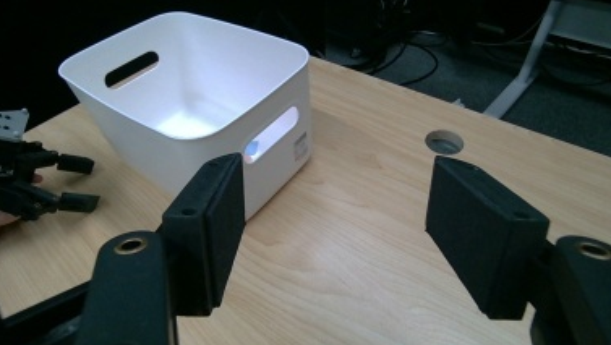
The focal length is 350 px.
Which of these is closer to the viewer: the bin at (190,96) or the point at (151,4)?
The bin at (190,96).

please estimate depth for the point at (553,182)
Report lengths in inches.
16.1 inches.

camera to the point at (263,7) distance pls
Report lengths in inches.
52.5 inches.

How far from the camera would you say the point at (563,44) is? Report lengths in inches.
68.2 inches.

